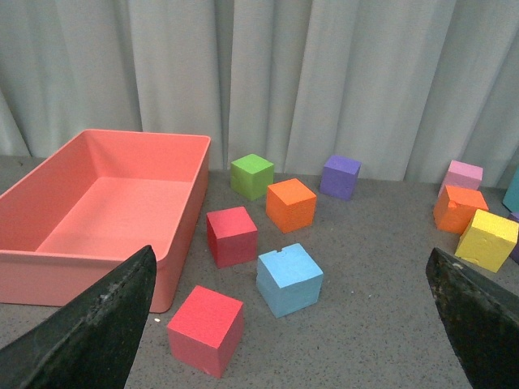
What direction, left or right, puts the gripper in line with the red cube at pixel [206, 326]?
Left.
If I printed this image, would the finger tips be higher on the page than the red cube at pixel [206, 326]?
Yes.
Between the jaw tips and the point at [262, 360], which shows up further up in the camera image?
The jaw tips.
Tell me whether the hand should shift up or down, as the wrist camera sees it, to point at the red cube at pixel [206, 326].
Down.
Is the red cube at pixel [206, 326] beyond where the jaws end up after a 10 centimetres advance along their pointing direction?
Yes.
